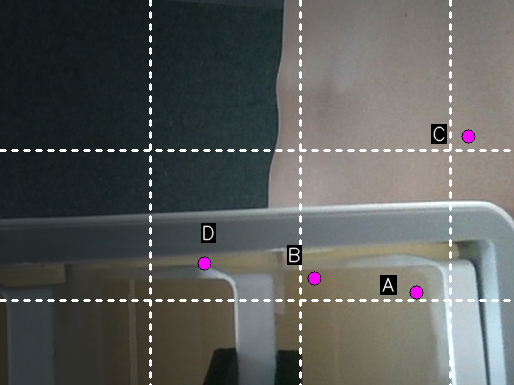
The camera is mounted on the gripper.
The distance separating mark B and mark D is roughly 4.7 in.
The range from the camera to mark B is 10.5 in.
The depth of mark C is 8.3 in.
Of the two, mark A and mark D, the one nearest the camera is mark D.
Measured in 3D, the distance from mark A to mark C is 2.8 in.
